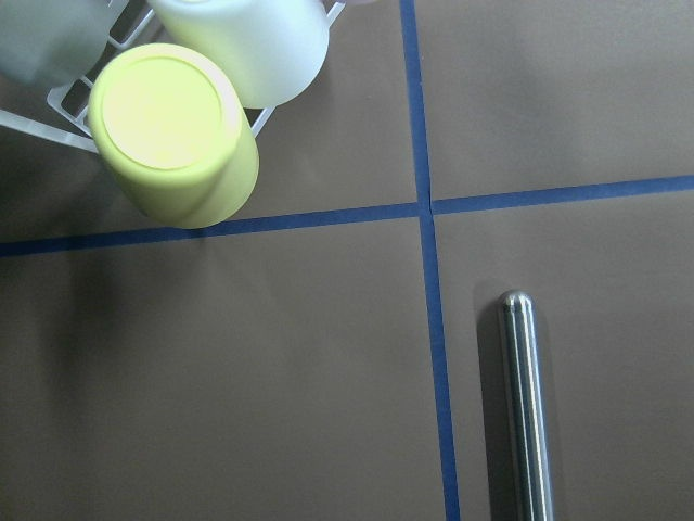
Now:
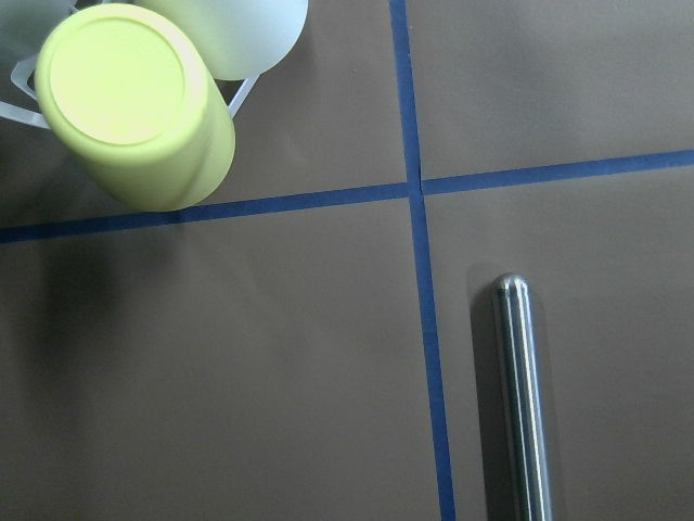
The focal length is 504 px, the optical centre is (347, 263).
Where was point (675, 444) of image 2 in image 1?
[672, 457]
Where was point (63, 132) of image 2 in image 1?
[112, 157]
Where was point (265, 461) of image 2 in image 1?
[277, 467]
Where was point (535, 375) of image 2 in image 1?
[538, 387]
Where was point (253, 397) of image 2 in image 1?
[267, 405]
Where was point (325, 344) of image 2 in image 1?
[337, 355]
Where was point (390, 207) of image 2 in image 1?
[401, 226]
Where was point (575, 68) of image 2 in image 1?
[577, 98]
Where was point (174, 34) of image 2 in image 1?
[213, 70]
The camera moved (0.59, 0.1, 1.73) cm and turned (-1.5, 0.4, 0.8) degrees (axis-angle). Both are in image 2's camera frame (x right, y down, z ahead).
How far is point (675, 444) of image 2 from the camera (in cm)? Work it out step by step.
Same point in image 1: (672, 457)
Lens distortion: small
Without the rotation = (672, 457) rotated by (1.5, -0.4, -0.8) degrees = (667, 437)
Disparity in x = 667 - 675 = -8 px, too small to triangulate
Depth by eye ≈ 32.7 cm
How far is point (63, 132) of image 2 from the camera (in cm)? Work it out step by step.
Same point in image 1: (112, 157)
Lens distortion: small
Without the rotation = (112, 157) rotated by (1.5, -0.4, -0.8) degrees = (105, 146)
Disparity in x = 105 - 63 = 42 px
Pixels from centre = 105 - 347 = -242 px
Depth = (focal length * move right - pixels from centre * move ahead) / disparity = (504 * 0.59 - (-242) * 1.73) / 42 = (297.36 - (-418.66)) / 42 = 716.02 / 42 = 17.0 cm
